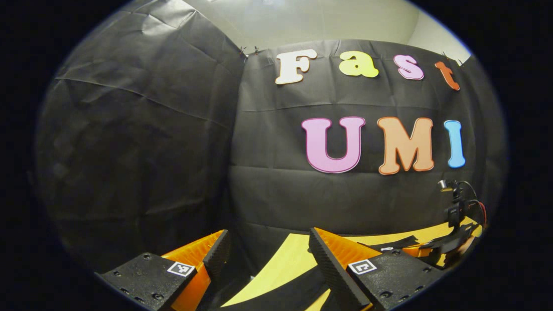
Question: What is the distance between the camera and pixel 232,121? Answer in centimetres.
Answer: Pixel 232,121 sits about 89.2 cm away.

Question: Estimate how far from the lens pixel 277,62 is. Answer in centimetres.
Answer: It's 92.9 cm away.

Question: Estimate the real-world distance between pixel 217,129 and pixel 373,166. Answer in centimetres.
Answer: They're about 77.0 cm apart.

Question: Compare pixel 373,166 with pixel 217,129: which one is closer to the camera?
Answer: It's pixel 373,166.

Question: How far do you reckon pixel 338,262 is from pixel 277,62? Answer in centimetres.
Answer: The distance is about 118.4 cm.

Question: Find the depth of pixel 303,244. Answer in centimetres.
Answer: Its depth is about 54.2 cm.

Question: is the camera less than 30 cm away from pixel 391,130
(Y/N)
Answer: N

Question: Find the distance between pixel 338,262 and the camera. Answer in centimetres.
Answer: Pixel 338,262 sits about 7.6 cm away.

